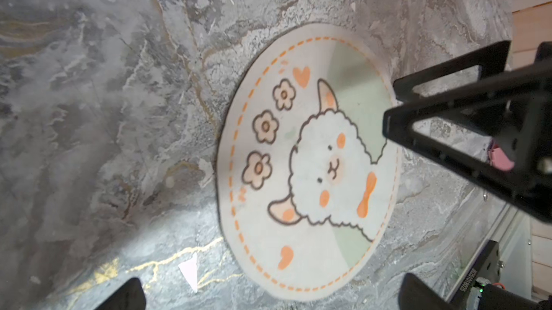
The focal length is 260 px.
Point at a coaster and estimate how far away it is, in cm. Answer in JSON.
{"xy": [310, 162], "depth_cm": 17.4}
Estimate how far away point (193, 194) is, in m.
0.130
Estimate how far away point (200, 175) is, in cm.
13.2
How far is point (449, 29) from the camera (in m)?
0.275
